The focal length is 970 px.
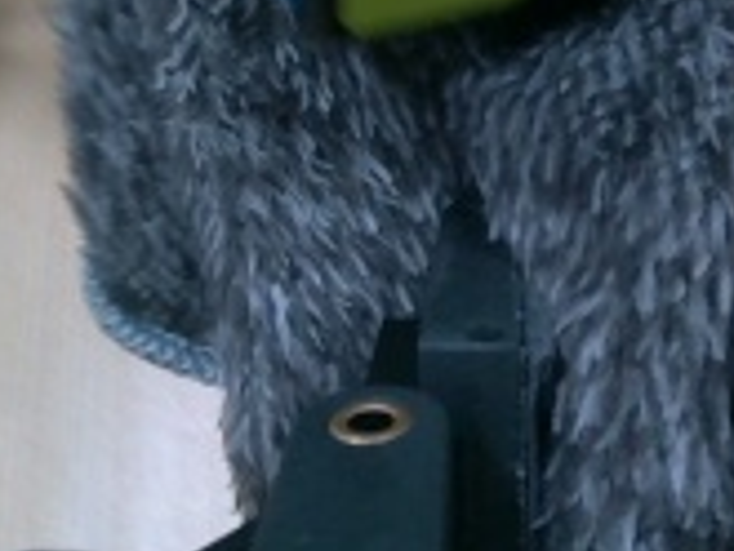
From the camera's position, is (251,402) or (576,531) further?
(251,402)

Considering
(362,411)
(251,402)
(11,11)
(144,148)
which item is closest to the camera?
(362,411)

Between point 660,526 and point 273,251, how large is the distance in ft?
0.149

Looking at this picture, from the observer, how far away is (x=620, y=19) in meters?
0.084

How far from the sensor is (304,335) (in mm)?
96

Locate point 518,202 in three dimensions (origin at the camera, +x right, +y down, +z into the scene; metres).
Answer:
(0.014, -0.007, 0.087)

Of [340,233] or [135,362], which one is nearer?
[340,233]

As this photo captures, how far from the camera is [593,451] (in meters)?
0.077

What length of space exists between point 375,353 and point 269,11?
0.038 m

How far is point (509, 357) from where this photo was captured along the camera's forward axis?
2.87 inches

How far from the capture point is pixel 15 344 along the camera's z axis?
232mm

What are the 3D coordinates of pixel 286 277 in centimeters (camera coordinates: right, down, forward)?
(-0.7, 0.0, 9.7)

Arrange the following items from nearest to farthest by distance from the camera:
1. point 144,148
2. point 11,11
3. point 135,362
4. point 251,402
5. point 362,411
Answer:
1. point 362,411
2. point 251,402
3. point 144,148
4. point 135,362
5. point 11,11

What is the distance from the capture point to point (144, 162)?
12.9 centimetres

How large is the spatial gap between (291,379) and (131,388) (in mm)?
132

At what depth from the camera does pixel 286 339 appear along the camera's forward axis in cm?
9.6

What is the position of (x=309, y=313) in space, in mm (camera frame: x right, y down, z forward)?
(-5, 3, 96)

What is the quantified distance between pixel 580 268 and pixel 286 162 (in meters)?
0.033

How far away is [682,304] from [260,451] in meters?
0.043

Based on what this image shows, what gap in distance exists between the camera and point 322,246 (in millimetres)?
97

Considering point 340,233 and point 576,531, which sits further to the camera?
point 340,233

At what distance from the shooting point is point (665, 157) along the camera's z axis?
8.0cm

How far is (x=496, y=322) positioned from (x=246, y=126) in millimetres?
38
